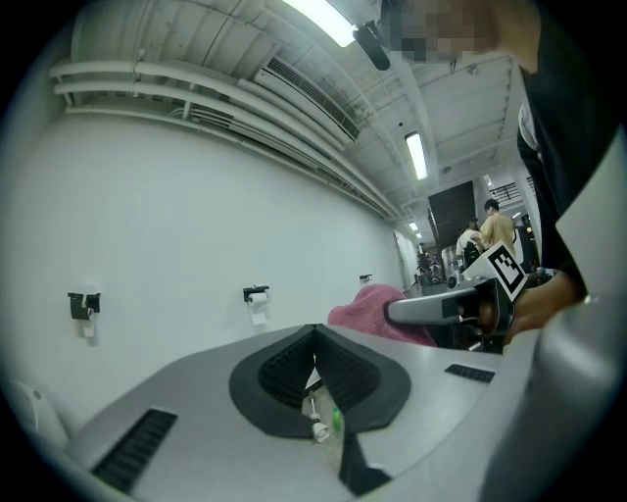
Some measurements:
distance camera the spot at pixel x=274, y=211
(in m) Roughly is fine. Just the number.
1.4

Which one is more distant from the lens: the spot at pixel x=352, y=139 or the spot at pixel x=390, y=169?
spot at pixel x=390, y=169

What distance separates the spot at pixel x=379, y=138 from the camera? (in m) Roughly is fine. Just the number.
1.7

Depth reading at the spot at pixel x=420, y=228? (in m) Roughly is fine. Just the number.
4.3

